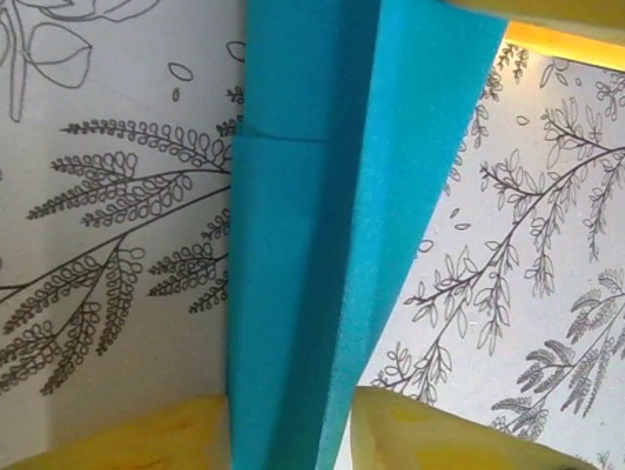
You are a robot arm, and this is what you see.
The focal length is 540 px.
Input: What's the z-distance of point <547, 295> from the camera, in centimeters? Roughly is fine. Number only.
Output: 16
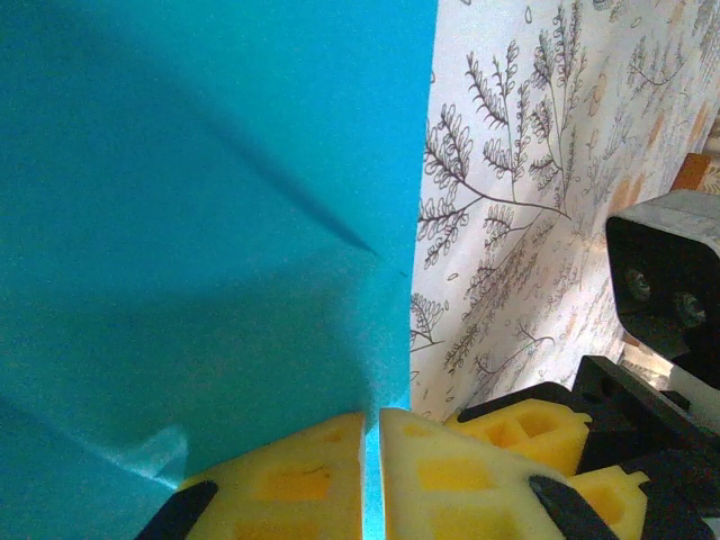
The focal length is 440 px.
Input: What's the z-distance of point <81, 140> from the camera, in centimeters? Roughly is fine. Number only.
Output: 4
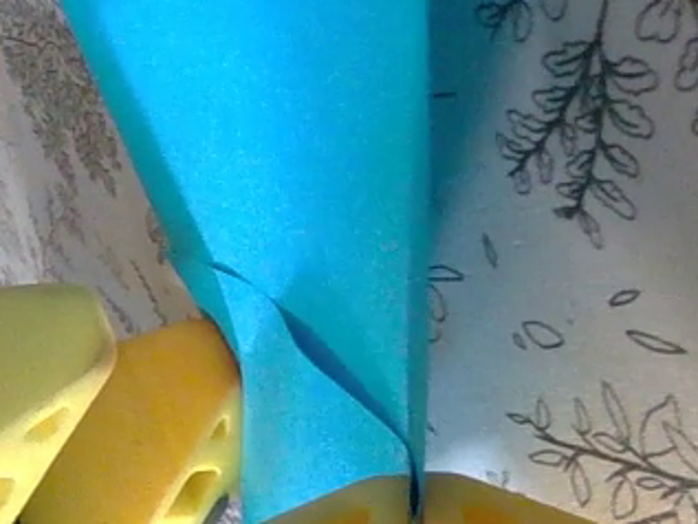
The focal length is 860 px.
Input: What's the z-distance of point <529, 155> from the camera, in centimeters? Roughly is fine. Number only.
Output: 8
